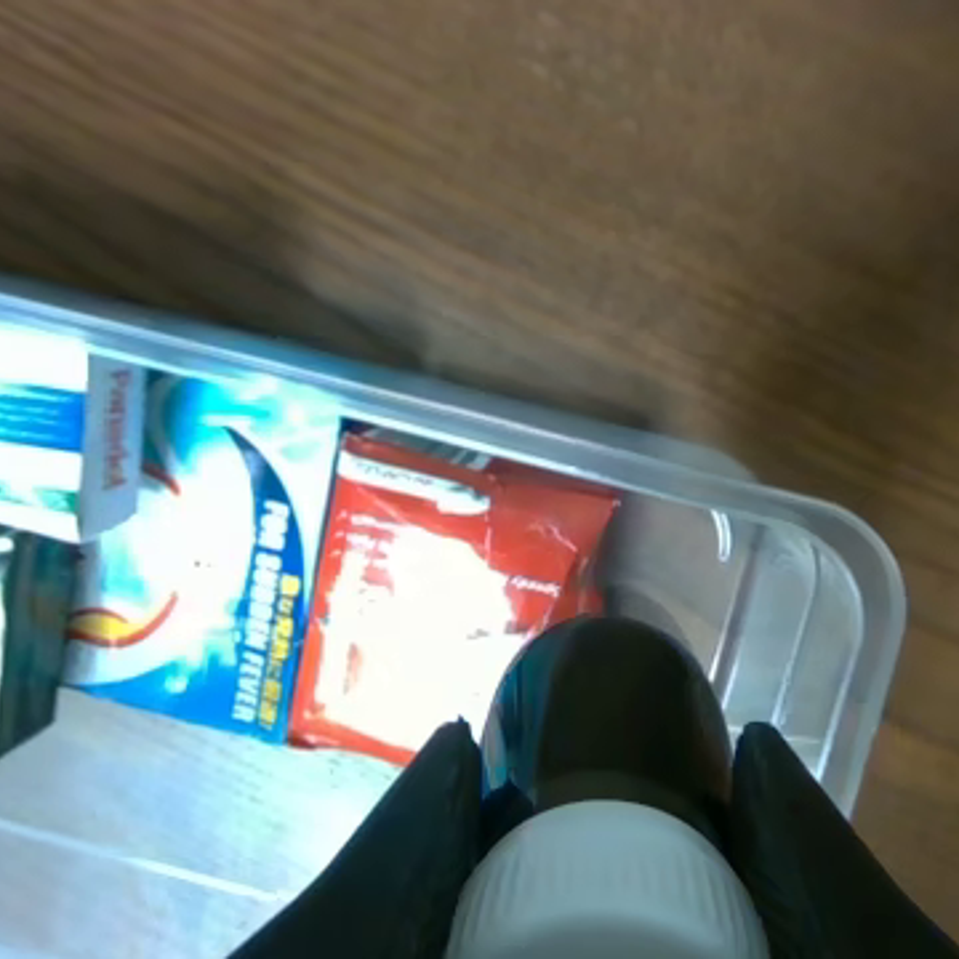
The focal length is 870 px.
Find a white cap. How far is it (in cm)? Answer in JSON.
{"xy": [603, 883], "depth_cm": 7.1}
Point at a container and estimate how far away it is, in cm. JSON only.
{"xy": [123, 843], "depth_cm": 27.7}
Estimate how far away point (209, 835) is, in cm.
27.4
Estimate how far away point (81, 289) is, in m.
0.246
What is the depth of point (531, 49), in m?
0.227
